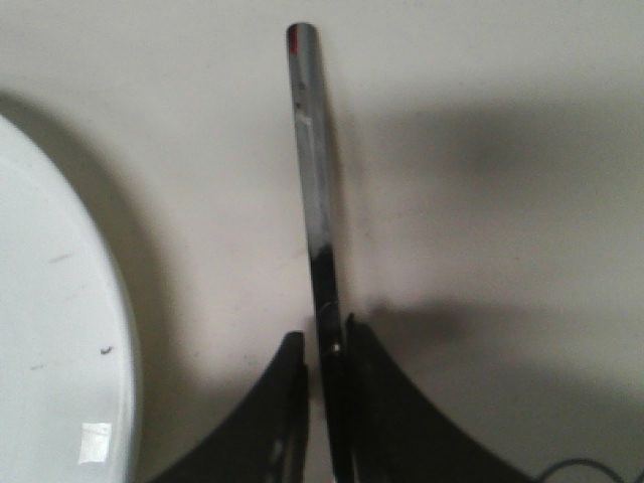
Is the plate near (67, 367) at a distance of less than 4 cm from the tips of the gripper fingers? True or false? False
